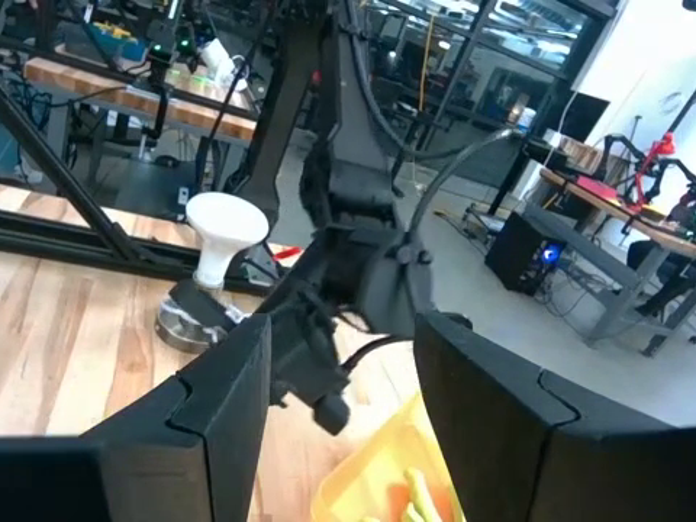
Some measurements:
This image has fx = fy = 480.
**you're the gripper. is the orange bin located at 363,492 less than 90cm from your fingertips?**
yes

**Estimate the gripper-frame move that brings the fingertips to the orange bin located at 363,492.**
right by 4.5cm, down by 32.7cm and forward by 26.0cm

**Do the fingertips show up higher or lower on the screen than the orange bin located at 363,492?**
higher

